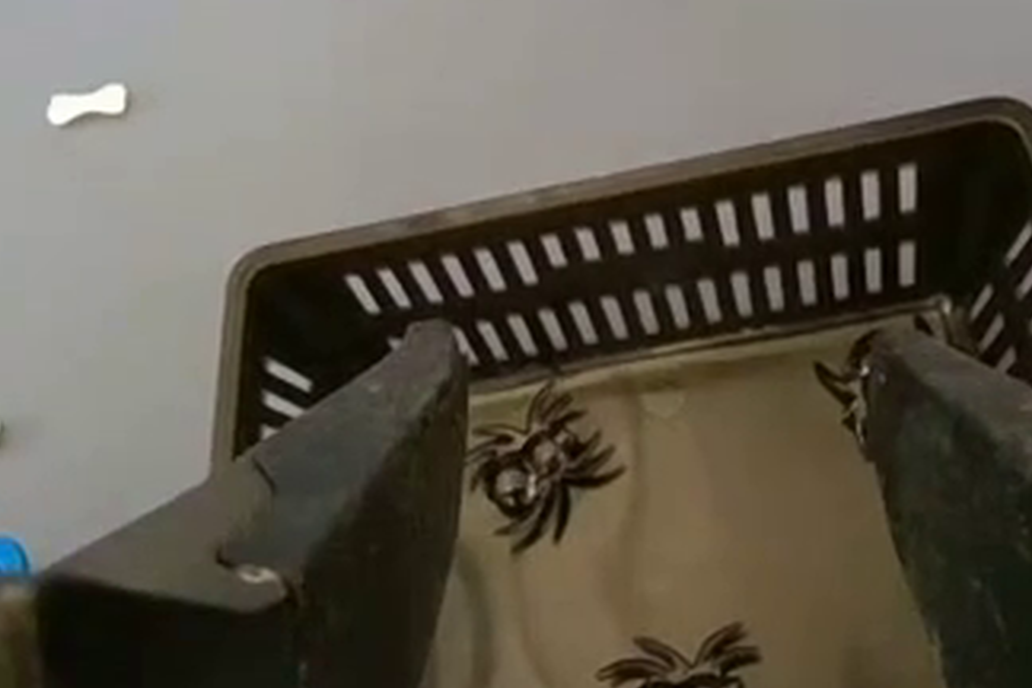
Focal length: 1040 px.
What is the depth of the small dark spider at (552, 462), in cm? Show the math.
Physical span ≈ 2.7 cm
Endpoints: (492, 501), (596, 434)
Apparent span = sqrt((596 - 492)^2 + (501 - 434)^2) = 124 px
Depth = focal length * physical span / apparent span = 1040 * 2.7 / 124 = 22.6 cm
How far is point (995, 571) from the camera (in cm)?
7.7
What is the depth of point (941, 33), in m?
0.26
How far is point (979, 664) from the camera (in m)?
0.08
